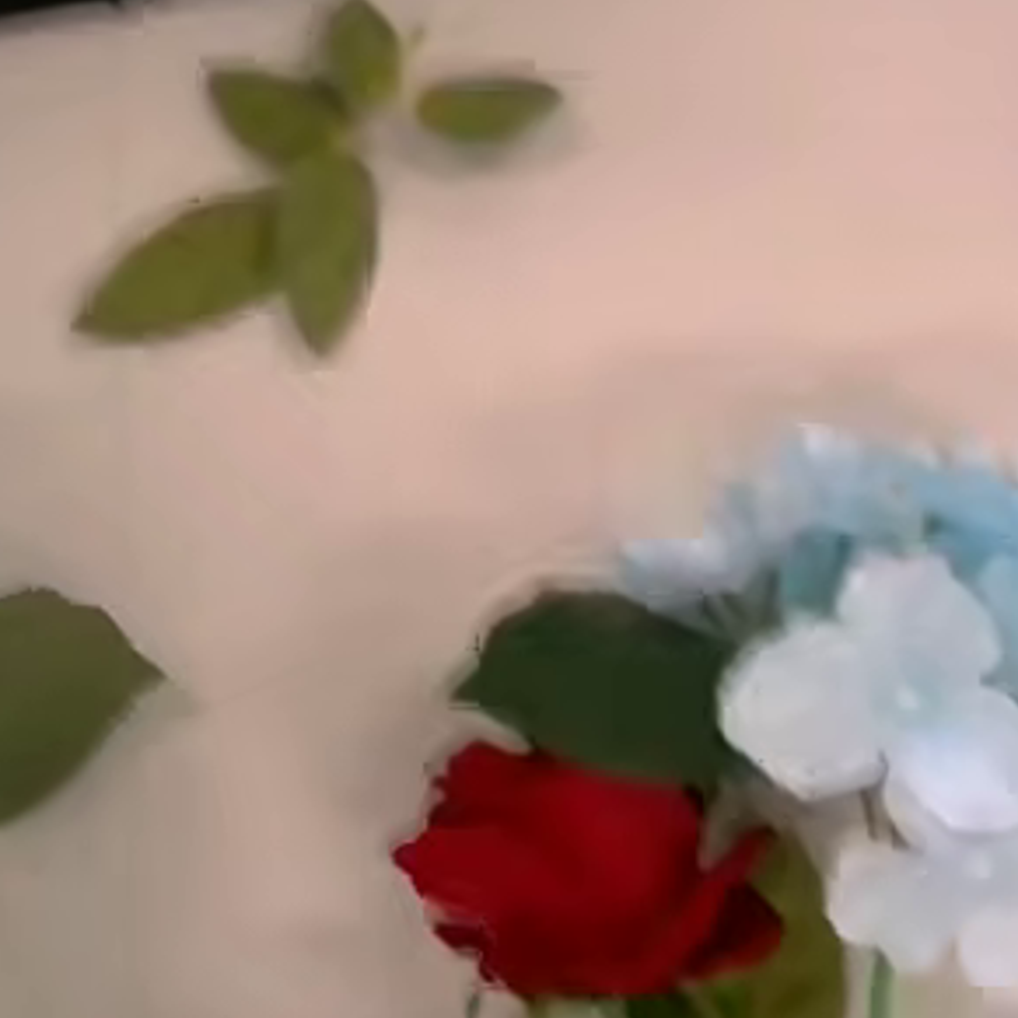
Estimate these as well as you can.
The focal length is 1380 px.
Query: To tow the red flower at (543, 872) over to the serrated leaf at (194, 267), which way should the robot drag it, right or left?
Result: left
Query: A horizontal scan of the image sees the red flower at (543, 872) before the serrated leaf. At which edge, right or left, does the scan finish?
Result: left
